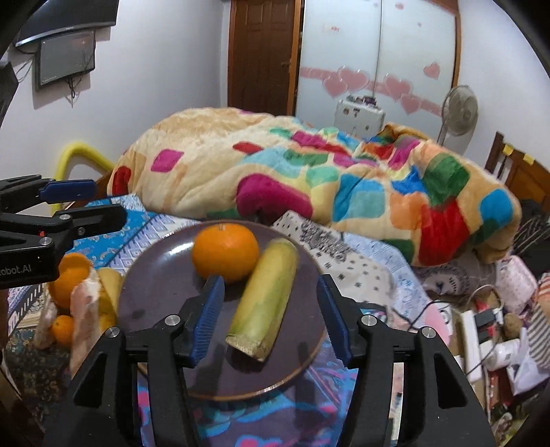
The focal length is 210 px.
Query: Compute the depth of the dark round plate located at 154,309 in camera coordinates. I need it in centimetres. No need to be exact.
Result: 16
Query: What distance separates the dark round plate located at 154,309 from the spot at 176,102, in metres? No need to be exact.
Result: 2.03
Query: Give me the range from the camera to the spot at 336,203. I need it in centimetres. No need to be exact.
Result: 43
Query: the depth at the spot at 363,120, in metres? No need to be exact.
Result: 1.28
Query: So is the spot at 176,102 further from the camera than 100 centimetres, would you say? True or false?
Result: true
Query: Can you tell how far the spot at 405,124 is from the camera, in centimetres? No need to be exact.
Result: 145
